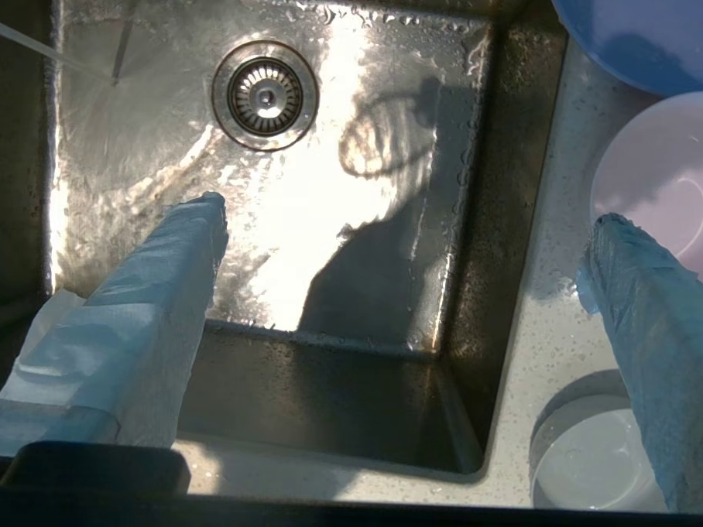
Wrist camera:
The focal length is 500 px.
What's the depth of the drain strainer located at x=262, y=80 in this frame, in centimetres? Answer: 55.1
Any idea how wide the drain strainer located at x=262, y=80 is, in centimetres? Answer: 11.5
